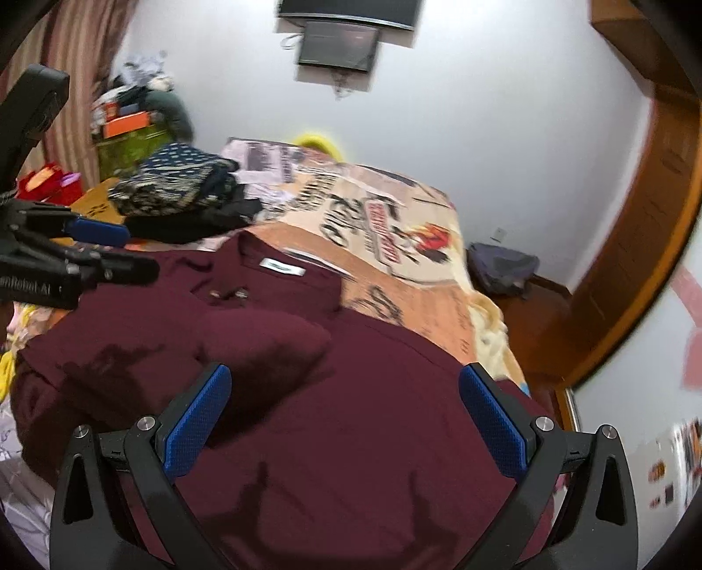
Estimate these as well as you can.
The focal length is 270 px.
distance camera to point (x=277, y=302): 35.1 cm
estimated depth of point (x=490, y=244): 164.2 cm
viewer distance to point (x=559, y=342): 126.6 cm
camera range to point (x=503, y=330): 42.2 cm
